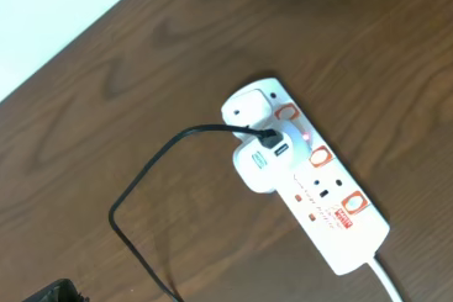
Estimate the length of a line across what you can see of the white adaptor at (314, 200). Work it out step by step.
True span ~ 20.5 cm
Endpoints: (233, 94), (363, 263)
Span in the image = sqrt((363 - 233)**2 + (263 - 94)**2) = 213 px
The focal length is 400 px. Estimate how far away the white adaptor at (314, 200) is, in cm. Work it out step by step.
Distance = focal length * true span / span in the image = 400 * 20.5 / 213 = 38.5 cm
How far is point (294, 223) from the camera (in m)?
0.404
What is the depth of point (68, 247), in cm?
46.6
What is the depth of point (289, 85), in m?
0.425
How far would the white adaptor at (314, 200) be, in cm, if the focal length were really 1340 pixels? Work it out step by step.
Distance = focal length * true span / span in the image = 1340 * 20.5 / 213 = 129.0 cm
